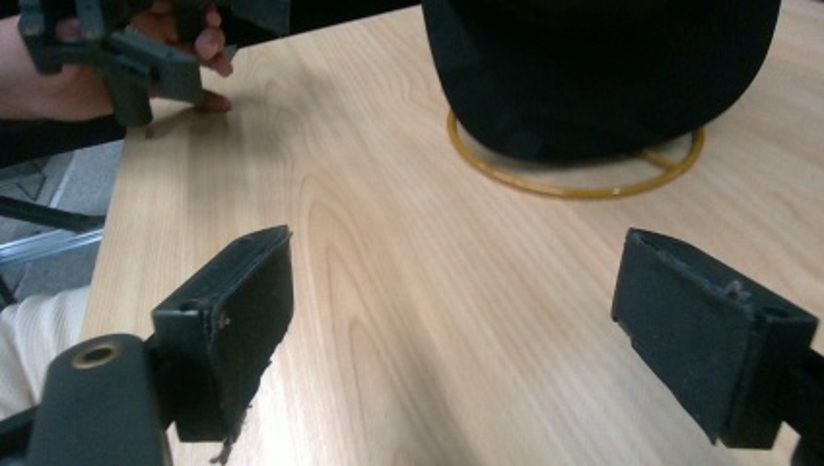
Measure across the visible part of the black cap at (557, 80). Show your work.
True size ≈ 16.6 cm
Opposite edges: (440, 80), (751, 80)
Size in pixels = 751 - 440 = 311 px
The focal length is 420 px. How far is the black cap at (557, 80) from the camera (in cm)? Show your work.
Distance from the camera = focal length · true size / size in pixels = 420 · 16.6 / 311 = 22.4 cm
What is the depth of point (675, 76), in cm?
22.8
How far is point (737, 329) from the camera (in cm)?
6.5
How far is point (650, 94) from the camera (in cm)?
23.0
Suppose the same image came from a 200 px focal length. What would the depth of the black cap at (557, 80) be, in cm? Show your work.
Distance from the camera = focal length · true size / size in pixels = 200 · 16.6 / 311 = 10.7 cm
